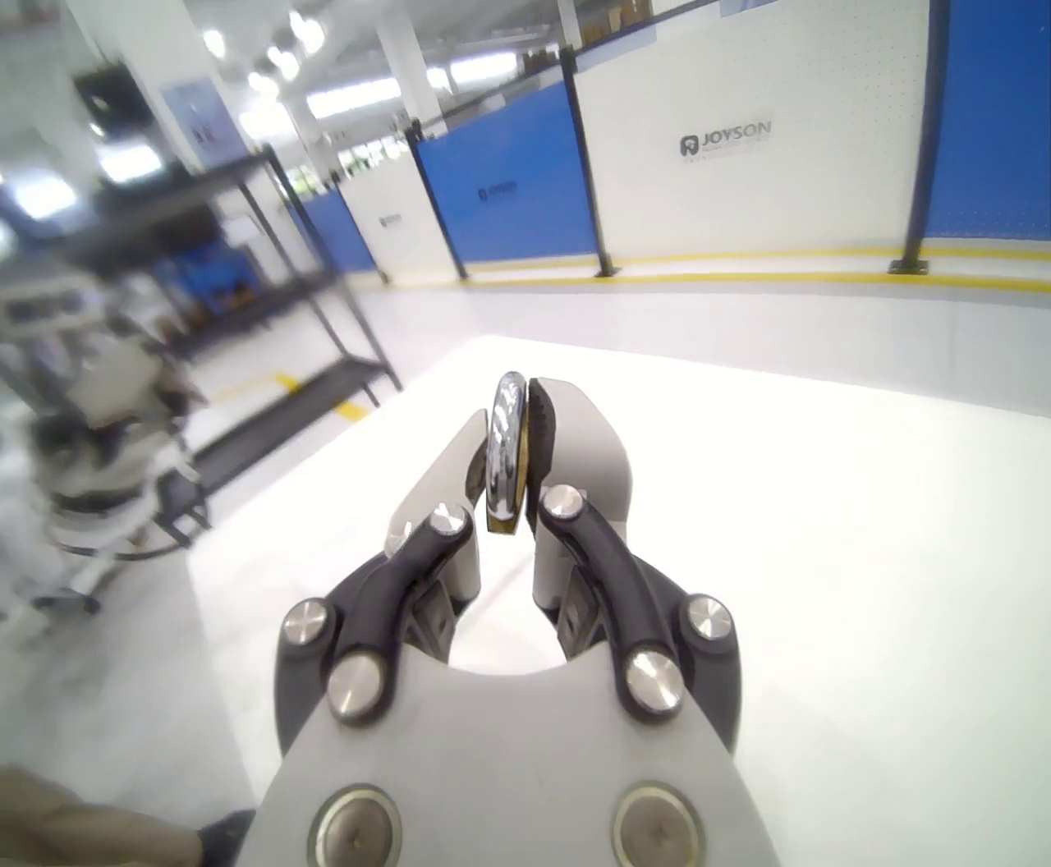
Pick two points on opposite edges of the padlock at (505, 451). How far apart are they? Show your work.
Real span: about 1.2 cm
Endpoints: (486, 451), (528, 453)
Span in pixels = sqrt((528 - 486)^2 + (453 - 451)^2) = 42 px
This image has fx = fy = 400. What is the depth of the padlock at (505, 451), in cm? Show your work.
Distance from the camera = focal length * real span / span in pixels = 400 * 1.2 / 42 = 11.4 cm
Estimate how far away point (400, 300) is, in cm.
358.4
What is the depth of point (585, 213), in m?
2.409
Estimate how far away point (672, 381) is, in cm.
49.1
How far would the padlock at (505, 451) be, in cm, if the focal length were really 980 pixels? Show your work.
Distance from the camera = focal length * real span / span in pixels = 980 * 1.2 / 42 = 28.0 cm
